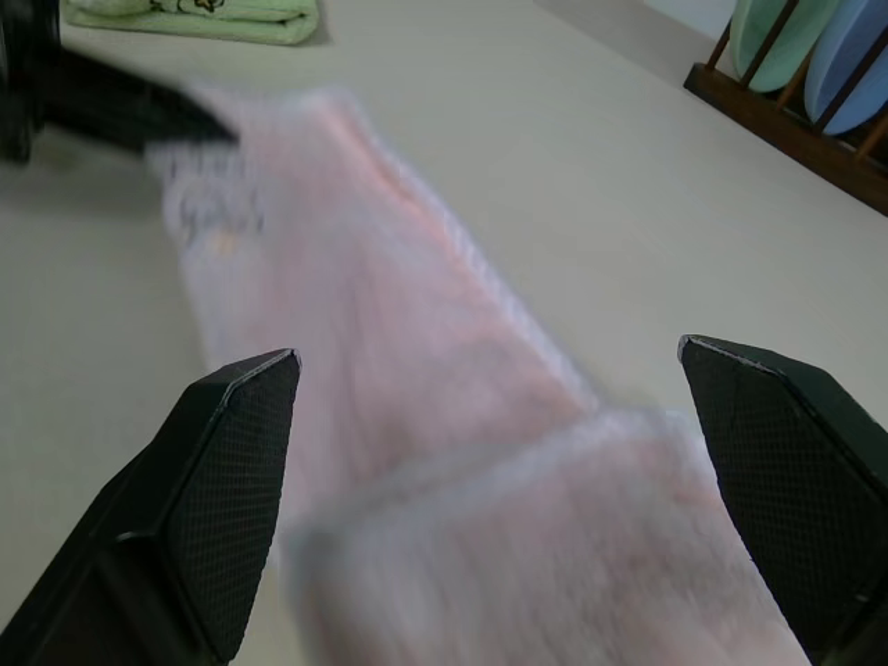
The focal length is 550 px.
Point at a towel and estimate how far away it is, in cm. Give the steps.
Position in the image: (267, 21)
Endpoints: (70, 22), (318, 22)
Apparent size = 318 − 70 = 248 px
True size ≈ 15.5 cm
Depth = focal length × true size / apparent size = 550 × 15.5 / 248 = 34.4 cm
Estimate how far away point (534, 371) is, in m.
0.206
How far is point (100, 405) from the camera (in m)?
0.165
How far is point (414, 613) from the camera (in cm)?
13.5
